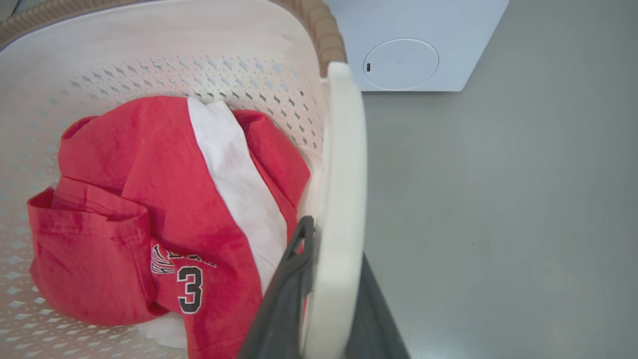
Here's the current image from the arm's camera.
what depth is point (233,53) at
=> It's about 5.3 in away.
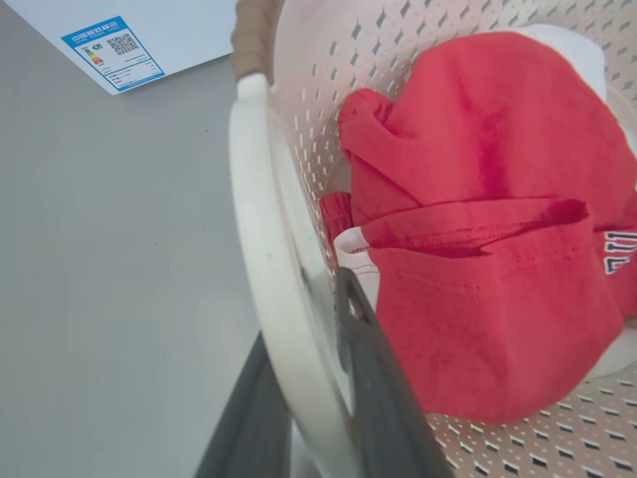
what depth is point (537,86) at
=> It's about 5.8 in away.
